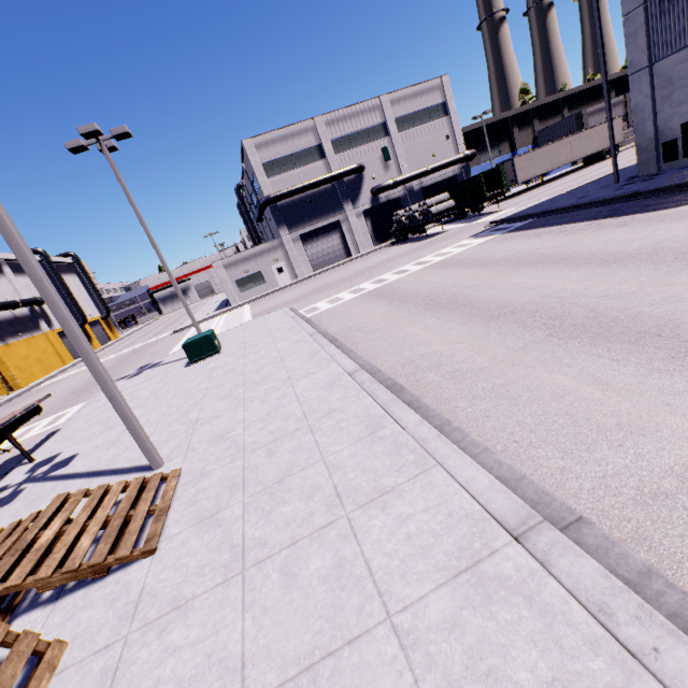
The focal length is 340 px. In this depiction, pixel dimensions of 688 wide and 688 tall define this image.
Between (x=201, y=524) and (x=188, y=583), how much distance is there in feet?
3.07

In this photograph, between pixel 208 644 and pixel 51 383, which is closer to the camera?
pixel 208 644

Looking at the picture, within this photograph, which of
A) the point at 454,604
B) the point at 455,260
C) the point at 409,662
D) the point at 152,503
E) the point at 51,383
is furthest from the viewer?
the point at 51,383

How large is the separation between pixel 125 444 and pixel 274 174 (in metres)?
34.9

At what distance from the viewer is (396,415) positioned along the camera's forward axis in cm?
546

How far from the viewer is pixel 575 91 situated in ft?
180

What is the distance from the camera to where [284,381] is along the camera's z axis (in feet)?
29.3

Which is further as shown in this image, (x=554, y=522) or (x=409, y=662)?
(x=554, y=522)

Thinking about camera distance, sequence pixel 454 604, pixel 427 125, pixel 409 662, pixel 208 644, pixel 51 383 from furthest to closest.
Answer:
1. pixel 427 125
2. pixel 51 383
3. pixel 208 644
4. pixel 454 604
5. pixel 409 662

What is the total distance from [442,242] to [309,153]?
21.1 m

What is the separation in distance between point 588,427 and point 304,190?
1491 inches

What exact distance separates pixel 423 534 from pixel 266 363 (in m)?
8.50

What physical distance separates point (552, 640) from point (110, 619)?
436 cm

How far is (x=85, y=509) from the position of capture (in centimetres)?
539

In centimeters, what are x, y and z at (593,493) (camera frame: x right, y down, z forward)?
(247, 148, 340)

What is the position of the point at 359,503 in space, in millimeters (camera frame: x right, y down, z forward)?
(183, 1873, 4035)

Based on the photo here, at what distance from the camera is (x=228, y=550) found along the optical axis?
4.10 metres

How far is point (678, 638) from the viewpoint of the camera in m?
2.07

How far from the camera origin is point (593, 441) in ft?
13.1

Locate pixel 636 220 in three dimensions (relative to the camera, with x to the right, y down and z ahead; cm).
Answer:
(1007, -423, 1183)

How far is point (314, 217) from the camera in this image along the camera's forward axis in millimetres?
38781

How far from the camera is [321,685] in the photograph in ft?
8.27

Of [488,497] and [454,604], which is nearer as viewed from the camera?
[454,604]
